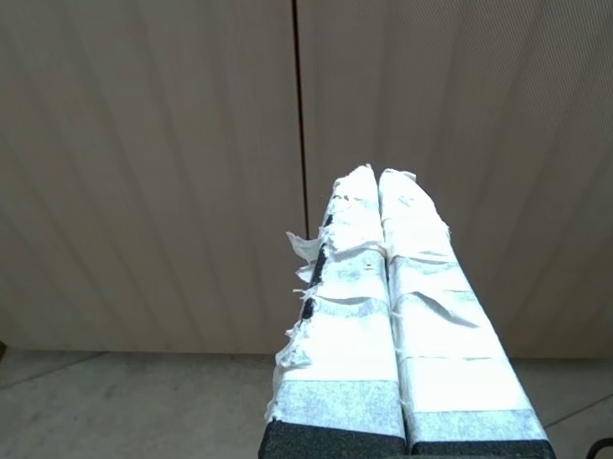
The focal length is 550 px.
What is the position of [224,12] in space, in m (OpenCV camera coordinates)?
(-0.047, -0.126, 0.315)

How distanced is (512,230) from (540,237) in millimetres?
28

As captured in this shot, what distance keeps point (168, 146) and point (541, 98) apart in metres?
0.265

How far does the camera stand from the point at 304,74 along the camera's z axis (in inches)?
13.67

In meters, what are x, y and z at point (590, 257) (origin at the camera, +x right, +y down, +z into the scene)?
(0.269, 0.027, 0.501)

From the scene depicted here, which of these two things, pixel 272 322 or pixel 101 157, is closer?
pixel 101 157

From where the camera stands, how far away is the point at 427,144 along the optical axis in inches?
15.44

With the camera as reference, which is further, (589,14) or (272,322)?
(272,322)

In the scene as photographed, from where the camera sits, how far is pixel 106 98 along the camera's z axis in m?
0.371

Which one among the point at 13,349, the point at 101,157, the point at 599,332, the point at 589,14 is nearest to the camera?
the point at 589,14

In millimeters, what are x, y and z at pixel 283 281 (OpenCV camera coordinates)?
(-22, 53, 556)

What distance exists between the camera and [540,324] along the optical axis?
61.6 centimetres

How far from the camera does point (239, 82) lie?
0.355m

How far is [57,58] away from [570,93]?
0.332 meters

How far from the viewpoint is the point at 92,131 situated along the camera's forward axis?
39.7 centimetres

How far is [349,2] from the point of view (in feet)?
1.004

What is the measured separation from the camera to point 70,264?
21.51 inches

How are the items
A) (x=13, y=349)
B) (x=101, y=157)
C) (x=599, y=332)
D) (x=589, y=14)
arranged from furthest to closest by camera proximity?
(x=13, y=349), (x=599, y=332), (x=101, y=157), (x=589, y=14)

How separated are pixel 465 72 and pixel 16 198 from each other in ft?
1.231

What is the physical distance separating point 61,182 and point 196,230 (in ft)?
0.381

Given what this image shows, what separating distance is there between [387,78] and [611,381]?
60.0cm

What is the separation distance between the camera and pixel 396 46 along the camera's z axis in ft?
1.072
